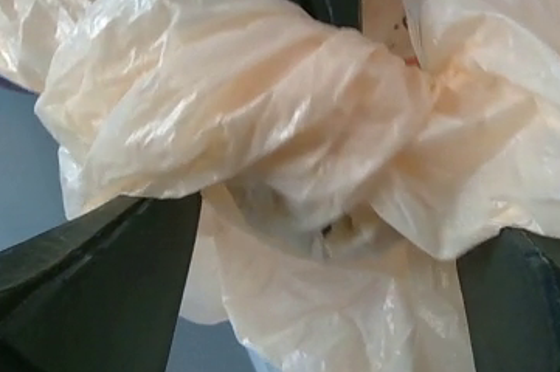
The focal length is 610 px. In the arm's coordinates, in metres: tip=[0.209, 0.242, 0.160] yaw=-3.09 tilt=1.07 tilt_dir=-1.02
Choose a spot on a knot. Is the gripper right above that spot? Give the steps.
Knot: at (303, 95)
Spot straight below the gripper: (322, 174)
Gap right in the image ≈ 0.029 m (measured parallel to the ground, though from here the point appears left of the landing spot)
Gap up in the image ≈ 0.019 m
Image right, in the arm's axes = (cos(yaw), sin(yaw)) = (cos(-3.09), sin(-3.09)) = (-0.999, -0.052)
Image up, in the arm's axes = (-sin(yaw), cos(yaw)) = (0.052, -0.999)
Move = gap right × image right + gap up × image up = 0.029 × (-0.999, -0.052) + 0.019 × (0.052, -0.999) = (-0.028, -0.020) m
Target = tip + move = (0.209, 0.242) + (-0.028, -0.020) = (0.181, 0.222) m
Distance to move = √((-0.028)² + (-0.020)²) = 0.034 m
Lined up (within 0.02 m)? 0.034 ≥ 0.02, so no
